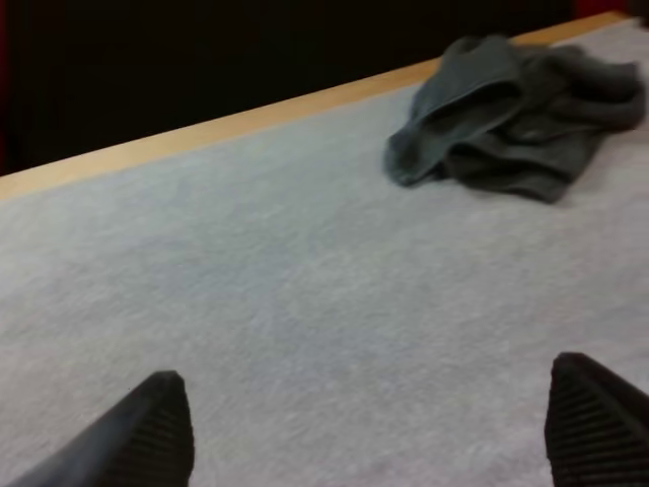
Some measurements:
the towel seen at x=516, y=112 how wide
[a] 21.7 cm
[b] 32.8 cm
[a]
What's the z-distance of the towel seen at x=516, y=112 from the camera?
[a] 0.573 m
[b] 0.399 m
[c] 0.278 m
[a]
